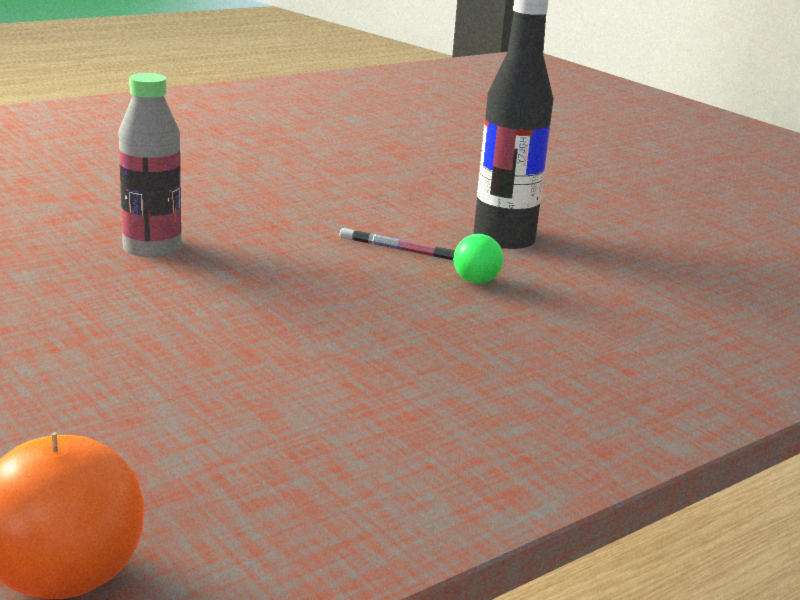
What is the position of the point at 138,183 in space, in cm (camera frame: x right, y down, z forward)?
(-22.1, -9.8, 95.0)

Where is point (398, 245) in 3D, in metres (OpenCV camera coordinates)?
(-0.001, -0.050, 1.028)

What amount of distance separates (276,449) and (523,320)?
27.9 centimetres

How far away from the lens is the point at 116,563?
0.559 m

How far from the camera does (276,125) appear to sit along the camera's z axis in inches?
53.91

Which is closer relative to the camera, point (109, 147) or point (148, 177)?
point (148, 177)

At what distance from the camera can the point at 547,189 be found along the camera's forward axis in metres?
1.219

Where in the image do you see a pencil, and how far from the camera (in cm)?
(397, 244), 102.9 cm

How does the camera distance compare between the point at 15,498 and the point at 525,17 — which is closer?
the point at 15,498

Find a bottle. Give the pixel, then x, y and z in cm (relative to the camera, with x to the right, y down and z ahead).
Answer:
(516, 134), at (10.4, -14.8, 100.8)

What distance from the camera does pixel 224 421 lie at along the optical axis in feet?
2.432

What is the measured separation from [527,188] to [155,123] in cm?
33.7

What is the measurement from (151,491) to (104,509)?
0.389ft

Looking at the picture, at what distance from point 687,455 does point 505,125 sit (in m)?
0.383

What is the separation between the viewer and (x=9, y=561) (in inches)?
21.16

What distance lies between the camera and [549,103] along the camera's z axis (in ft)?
3.309

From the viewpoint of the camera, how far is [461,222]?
110.9 cm

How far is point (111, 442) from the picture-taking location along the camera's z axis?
0.709m

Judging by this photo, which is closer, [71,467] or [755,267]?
[71,467]
